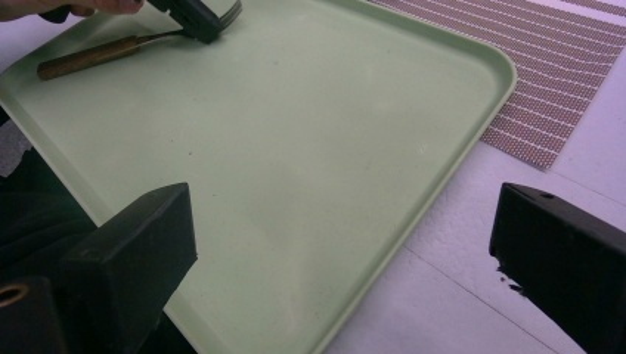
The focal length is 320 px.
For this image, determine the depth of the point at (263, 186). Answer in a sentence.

Judging by eye, the point at (263, 186) is 0.209 m from the camera.

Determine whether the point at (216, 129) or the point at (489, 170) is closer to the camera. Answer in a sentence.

Comparing the point at (216, 129) and the point at (489, 170), the smaller distance from the camera belongs to the point at (489, 170).

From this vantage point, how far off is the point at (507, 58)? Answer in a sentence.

Measured from the camera, the point at (507, 58) is 0.219 m away.

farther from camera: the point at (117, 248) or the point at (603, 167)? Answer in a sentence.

Comparing the point at (117, 248) with the point at (603, 167), the object at greater depth is the point at (603, 167).

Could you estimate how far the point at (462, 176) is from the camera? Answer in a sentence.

Relative to the camera, the point at (462, 176) sits at a depth of 0.196 m.

